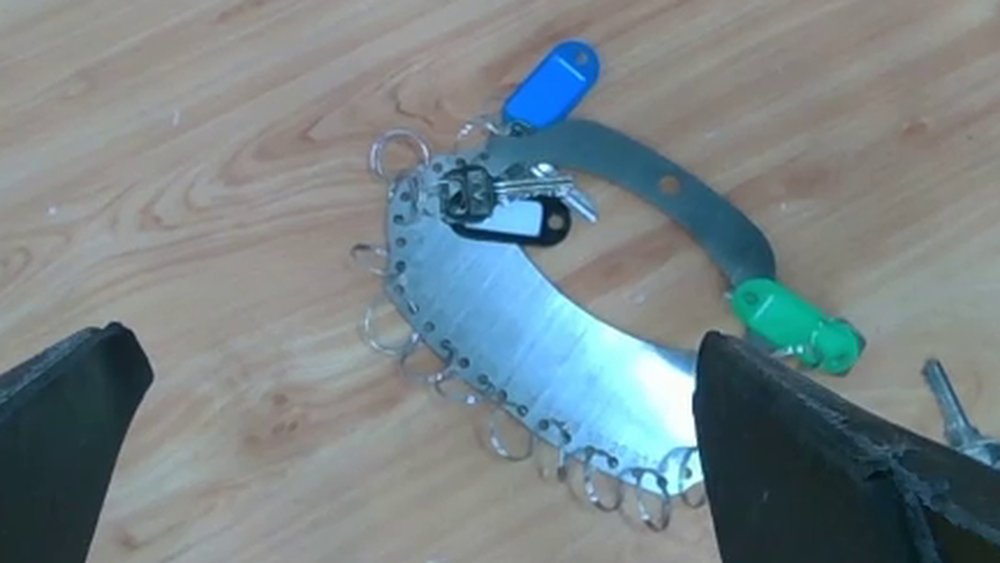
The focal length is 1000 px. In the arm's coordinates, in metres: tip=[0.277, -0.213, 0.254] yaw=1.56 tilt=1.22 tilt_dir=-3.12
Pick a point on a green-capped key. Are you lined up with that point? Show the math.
Green-capped key: pixel (809, 334)
Where the gripper would land if it went straight down: (467, 486)
Offset right in the image ≈ 0.126 m
Offset up in the image ≈ 0.052 m
Image right, in the arm's axes = (cos(yaw), sin(yaw)) = (cos(1.56), sin(1.56)) = (0.011, 1.000)
Image up, in the arm's axes = (-sin(yaw), cos(yaw)) = (-1.000, 0.011)
Move = offset right × image right + offset up × image up = 0.126 × (0.011, 1.000) + 0.052 × (-1.000, 0.011) = (-0.051, 0.127) m
New position = tip + move = (0.277, -0.213) + (-0.051, 0.127) = (0.226, -0.086) m
Distance to move = √((-0.051)² + 0.127²) = 0.137 m
Lined up (within 0.02 m)? 0.137 ≥ 0.02, so no
